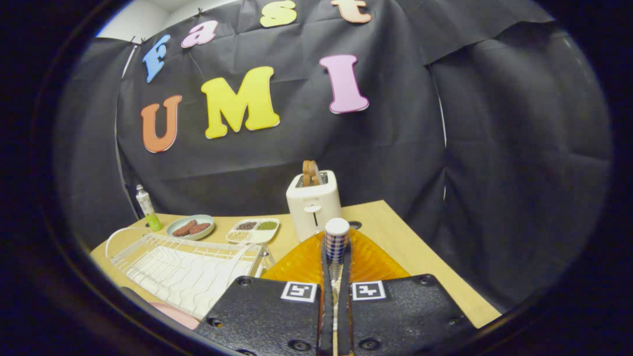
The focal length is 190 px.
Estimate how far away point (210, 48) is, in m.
0.62
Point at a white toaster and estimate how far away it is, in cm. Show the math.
Pixel: (314, 203)
Endpoints: (289, 210), (339, 200)
Size in pixels = √((339 − 289)² + (210 − 200)²) = 51 px
True size ≈ 11.9 cm
Distance = focal length × true size / size in pixels = 190 × 11.9 / 51 = 44.3 cm
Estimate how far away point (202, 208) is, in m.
0.69
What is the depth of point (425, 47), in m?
0.67
